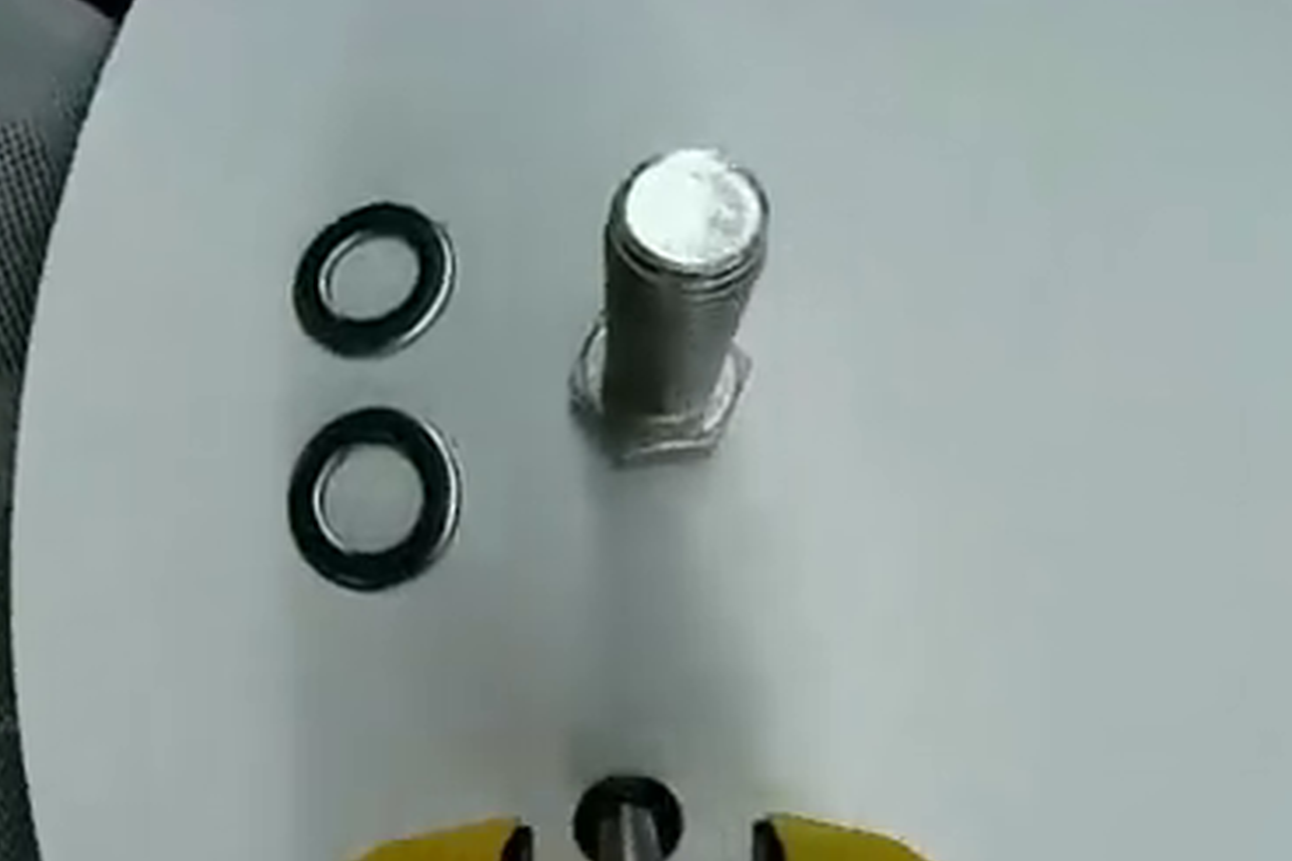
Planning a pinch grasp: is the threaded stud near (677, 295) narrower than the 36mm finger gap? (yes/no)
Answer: yes
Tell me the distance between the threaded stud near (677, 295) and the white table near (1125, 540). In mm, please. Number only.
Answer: 128
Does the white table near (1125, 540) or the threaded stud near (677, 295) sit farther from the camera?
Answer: white table
